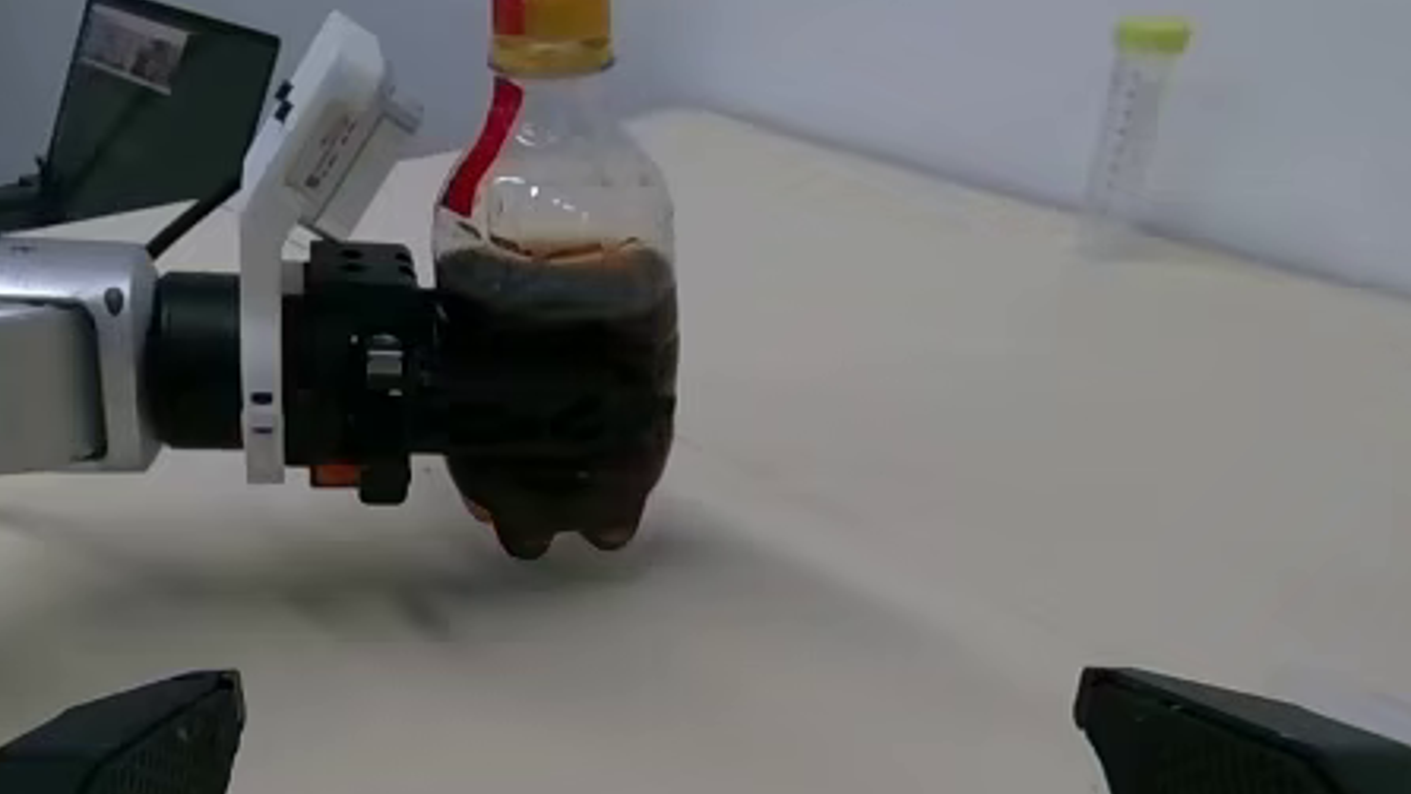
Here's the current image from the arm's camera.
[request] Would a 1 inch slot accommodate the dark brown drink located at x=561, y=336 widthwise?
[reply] no
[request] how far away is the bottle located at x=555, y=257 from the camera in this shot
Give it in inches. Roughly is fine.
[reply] 13
